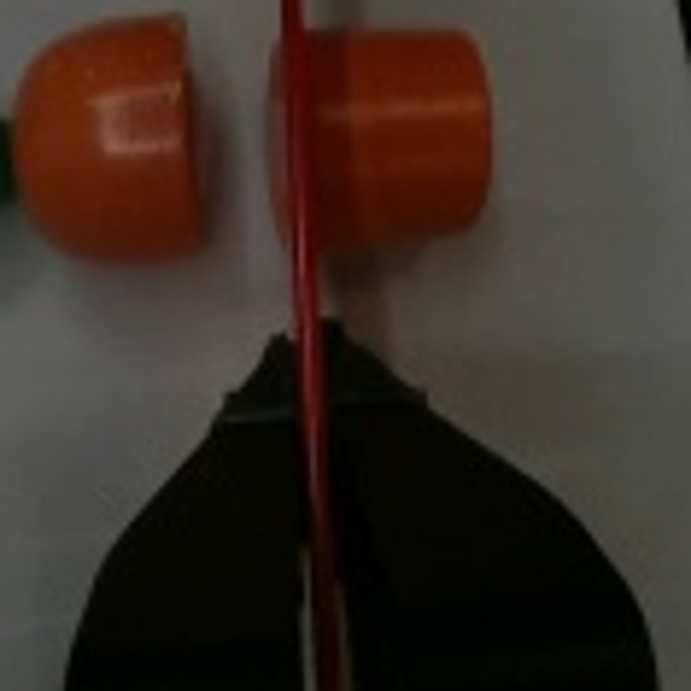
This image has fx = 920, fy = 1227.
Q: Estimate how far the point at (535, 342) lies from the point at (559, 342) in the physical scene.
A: 0.006 meters.
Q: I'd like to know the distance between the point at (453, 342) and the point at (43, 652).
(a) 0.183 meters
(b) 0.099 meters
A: b
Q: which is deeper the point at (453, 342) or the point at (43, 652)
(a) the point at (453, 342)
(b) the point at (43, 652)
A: a
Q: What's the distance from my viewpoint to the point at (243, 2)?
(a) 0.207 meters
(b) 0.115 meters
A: a
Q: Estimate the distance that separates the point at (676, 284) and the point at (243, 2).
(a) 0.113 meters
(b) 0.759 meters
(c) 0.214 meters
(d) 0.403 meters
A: a
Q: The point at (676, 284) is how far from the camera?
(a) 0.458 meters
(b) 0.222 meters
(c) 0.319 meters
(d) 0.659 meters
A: b
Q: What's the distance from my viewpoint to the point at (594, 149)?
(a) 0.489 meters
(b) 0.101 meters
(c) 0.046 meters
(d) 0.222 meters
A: d
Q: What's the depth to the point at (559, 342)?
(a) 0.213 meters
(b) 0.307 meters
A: a
